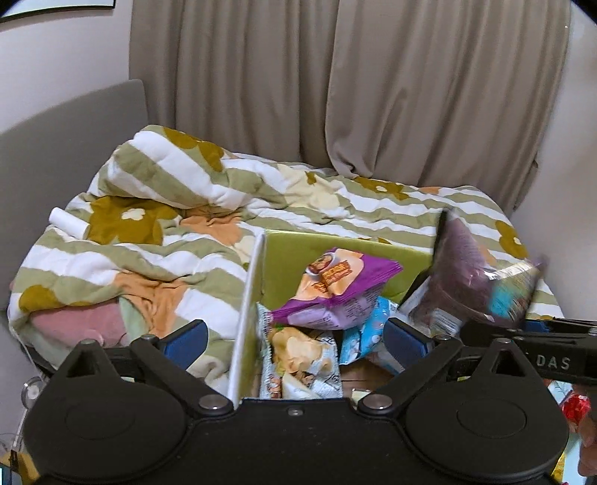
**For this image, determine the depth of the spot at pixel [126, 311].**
around 20.0 inches

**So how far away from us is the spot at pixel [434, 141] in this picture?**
around 46.7 inches

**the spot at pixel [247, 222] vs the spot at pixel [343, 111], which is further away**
the spot at pixel [343, 111]

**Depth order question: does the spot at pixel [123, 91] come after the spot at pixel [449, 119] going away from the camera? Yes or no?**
no

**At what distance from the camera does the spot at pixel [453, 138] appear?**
around 44.9 inches

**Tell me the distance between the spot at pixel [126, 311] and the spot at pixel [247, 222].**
around 18.7 inches

